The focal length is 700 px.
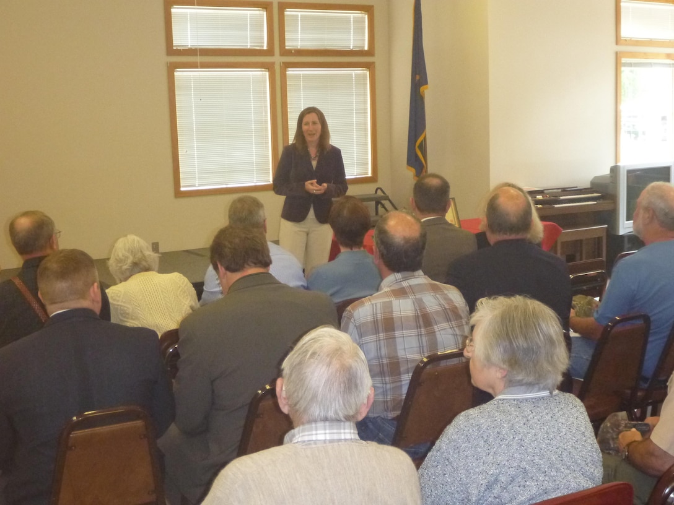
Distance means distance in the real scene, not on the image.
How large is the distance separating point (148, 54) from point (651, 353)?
16.4 feet

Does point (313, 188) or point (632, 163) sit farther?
point (632, 163)

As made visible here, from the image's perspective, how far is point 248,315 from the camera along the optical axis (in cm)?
218

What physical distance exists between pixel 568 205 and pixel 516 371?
182 inches

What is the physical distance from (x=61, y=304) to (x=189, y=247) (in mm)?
4628

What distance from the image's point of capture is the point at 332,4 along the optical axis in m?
6.95

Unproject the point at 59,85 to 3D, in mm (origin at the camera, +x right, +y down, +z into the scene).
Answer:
(-2373, -1431, 6004)

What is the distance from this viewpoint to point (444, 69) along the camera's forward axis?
6.51 m

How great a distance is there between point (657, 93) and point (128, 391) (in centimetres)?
661

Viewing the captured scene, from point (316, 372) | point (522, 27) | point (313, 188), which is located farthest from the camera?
point (522, 27)

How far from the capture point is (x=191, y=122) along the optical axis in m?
6.59

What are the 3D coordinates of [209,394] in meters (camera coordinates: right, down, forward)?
(-0.39, 0.43, 2.15)

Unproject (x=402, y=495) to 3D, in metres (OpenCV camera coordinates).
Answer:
(0.12, 0.45, 1.29)

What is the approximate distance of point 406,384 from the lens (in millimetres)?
2332

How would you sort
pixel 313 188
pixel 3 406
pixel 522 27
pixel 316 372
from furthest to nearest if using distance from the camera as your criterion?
pixel 522 27, pixel 313 188, pixel 3 406, pixel 316 372

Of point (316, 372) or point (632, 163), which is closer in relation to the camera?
point (316, 372)

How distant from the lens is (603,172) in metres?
6.75

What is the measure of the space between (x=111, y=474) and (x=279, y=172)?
359cm

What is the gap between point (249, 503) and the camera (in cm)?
119

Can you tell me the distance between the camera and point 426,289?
241 centimetres

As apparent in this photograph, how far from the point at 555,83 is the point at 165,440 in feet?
16.8

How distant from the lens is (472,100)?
20.4ft

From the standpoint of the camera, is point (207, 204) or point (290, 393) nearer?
point (290, 393)
